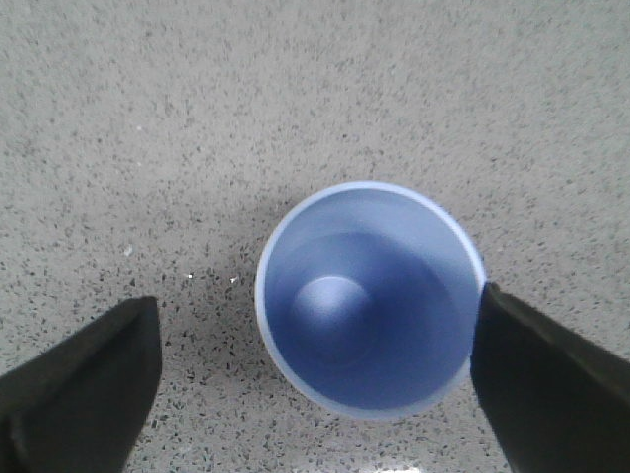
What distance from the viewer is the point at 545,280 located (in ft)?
0.924

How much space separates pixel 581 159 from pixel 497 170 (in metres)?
0.057

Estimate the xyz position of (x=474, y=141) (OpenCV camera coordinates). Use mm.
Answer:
(99, -59, 303)

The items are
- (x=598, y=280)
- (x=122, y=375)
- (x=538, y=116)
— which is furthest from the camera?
(x=538, y=116)

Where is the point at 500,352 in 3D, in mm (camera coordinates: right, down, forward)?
(36, 22, 97)

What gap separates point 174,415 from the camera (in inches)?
9.65

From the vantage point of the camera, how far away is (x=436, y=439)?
0.254 meters

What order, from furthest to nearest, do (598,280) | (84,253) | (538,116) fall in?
(538,116) > (598,280) > (84,253)

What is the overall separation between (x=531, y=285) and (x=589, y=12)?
208 mm

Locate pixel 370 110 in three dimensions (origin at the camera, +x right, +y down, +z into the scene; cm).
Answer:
(3.5, -7.9, 30.2)

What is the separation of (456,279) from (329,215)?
0.177 feet

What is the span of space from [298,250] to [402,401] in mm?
81

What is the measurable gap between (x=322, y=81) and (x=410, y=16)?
8.1cm

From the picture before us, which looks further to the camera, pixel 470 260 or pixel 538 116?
pixel 538 116

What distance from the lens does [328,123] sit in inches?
11.68

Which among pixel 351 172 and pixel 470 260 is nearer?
pixel 470 260

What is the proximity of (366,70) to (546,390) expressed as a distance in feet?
0.863

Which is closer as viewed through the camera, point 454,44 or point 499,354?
point 499,354

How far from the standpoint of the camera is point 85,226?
266 mm

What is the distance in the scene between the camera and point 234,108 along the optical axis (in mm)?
294

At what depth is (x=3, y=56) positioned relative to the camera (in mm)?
290

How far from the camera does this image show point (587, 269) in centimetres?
28.6

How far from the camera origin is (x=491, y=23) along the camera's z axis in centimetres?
33.0
